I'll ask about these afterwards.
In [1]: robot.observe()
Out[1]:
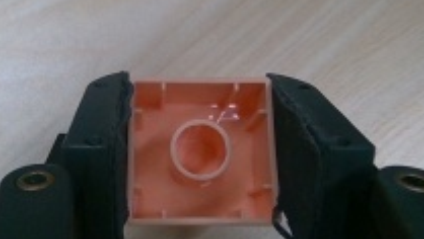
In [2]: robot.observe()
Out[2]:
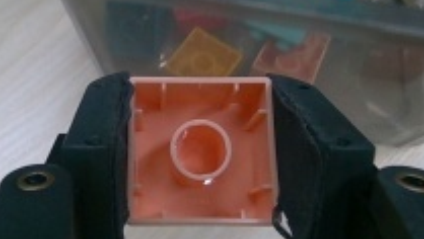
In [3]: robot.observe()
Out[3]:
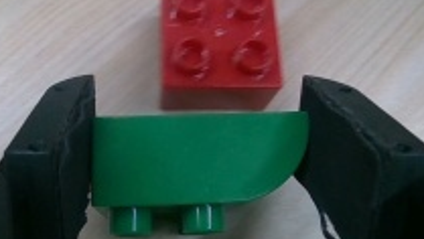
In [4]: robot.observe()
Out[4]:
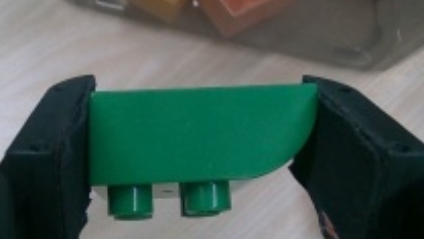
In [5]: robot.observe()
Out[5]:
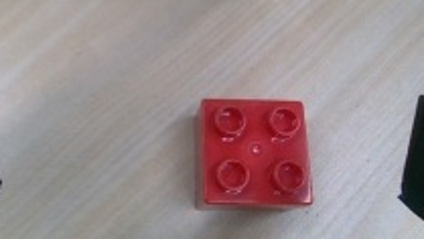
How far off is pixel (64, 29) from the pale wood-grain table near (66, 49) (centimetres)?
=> 0.8
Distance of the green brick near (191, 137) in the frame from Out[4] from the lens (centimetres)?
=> 9.0
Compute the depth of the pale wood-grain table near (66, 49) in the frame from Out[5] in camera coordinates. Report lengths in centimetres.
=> 15.3
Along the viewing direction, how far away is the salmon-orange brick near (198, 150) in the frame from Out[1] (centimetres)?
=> 9.8
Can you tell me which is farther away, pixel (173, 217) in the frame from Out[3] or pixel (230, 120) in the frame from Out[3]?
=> pixel (173, 217) in the frame from Out[3]
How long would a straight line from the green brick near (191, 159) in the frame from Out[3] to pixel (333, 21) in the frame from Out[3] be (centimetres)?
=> 8.3
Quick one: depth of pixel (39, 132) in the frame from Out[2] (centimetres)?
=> 24.5
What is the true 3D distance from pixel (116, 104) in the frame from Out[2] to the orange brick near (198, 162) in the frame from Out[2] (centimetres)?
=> 2.4
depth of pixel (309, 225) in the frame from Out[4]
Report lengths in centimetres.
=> 20.8
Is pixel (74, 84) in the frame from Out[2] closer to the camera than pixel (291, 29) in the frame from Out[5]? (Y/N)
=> N
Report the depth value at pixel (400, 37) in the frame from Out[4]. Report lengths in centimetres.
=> 20.4
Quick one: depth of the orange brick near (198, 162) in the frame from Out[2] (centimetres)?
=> 10.1
